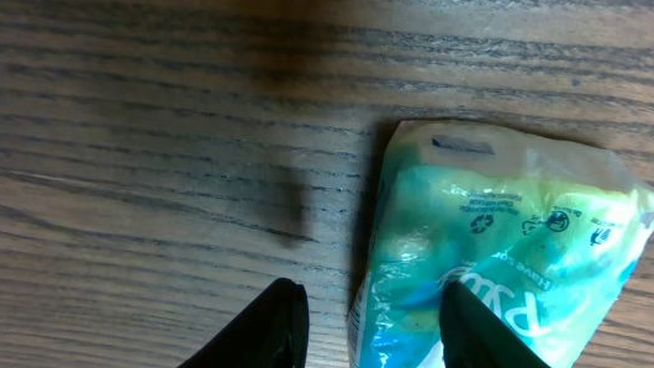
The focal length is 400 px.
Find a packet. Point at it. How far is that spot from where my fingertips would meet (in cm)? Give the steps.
Where the fingertips would meet: pixel (366, 300), depth ≈ 9.5 cm
Packet: pixel (518, 214), depth ≈ 7.7 cm
Ahead = object depth - fingertip depth = 7.7 - 9.5 = -1.8 cm
Right of the fingertips ≈ 2.9 cm
Down from the fingertips ≈ -2.3 cm
Total distance = √(ahead² + right² + down²) = √((-1.8)² + 2.9² + (-2.3)²) = 4.1 cm
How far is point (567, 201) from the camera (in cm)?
7.5
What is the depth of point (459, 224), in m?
0.078
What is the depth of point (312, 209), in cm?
9.9
